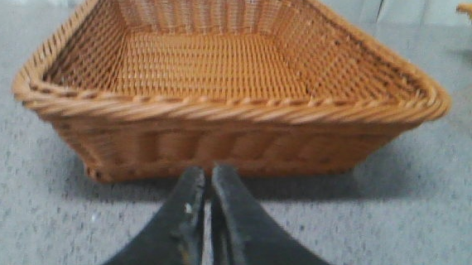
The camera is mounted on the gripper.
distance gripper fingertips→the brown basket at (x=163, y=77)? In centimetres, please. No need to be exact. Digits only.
26
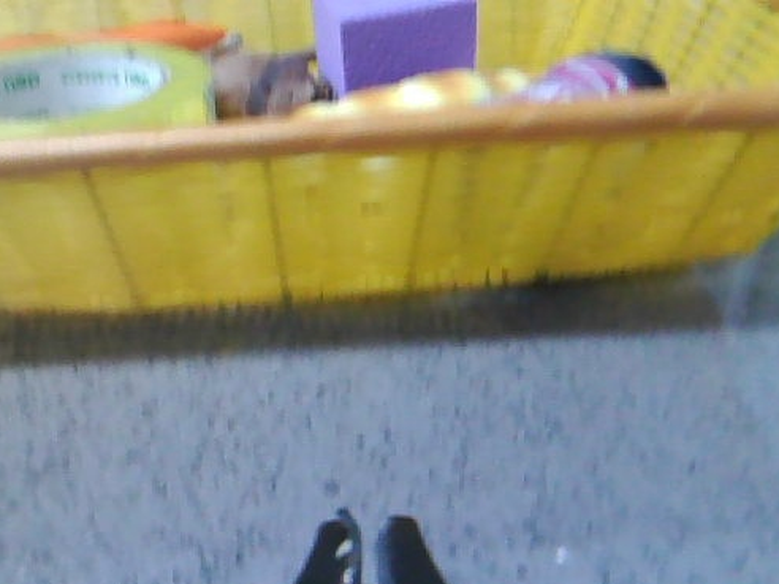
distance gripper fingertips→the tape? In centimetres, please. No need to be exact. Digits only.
27
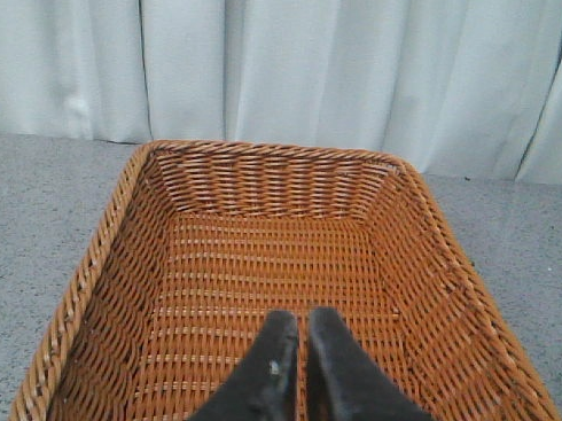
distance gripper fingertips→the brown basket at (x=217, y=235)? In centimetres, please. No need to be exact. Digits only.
36
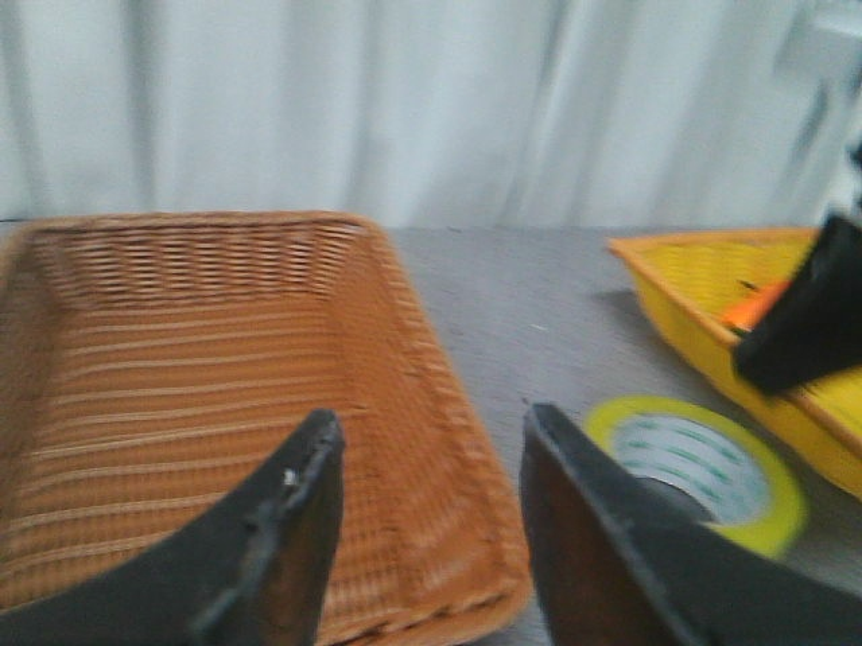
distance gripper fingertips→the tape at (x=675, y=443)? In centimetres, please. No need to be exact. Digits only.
31
